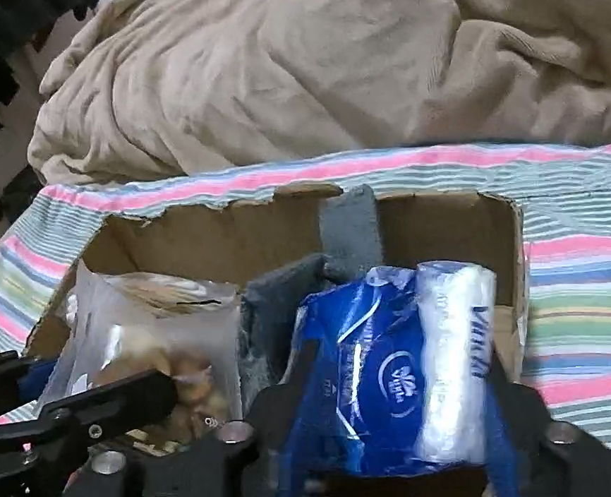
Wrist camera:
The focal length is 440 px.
pixel [289, 110] vs the blue tissue pack at [383, 375] farther: pixel [289, 110]
pixel [51, 208] camera depth (millimeters): 448
nearest pick (pixel [309, 62], pixel [197, 168]): pixel [309, 62]
camera-to-pixel [286, 202] distance (millimeters): 209
distance camera to pixel [405, 430] (millimeters): 98
distance camera to pixel [446, 461] (millimeters): 88
